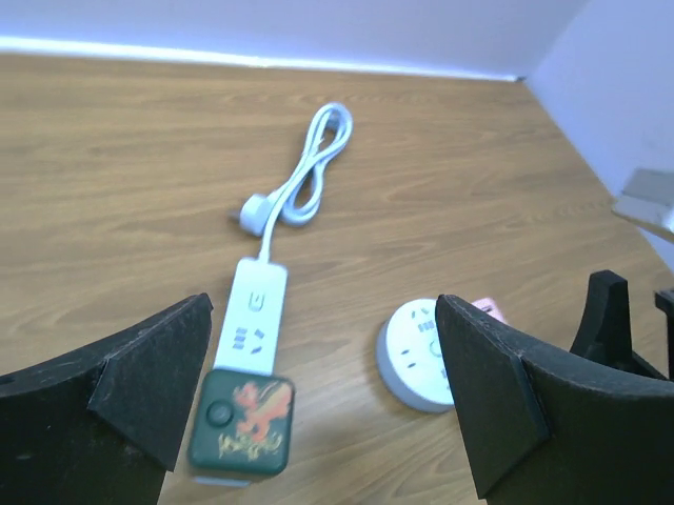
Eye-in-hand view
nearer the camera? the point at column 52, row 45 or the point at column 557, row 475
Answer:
The point at column 557, row 475
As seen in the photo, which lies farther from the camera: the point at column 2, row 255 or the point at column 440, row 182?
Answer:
The point at column 440, row 182
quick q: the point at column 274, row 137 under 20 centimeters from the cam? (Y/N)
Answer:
N
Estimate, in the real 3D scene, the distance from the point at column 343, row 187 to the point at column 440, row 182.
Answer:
Approximately 15 centimeters
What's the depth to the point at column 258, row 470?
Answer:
Approximately 23 centimeters
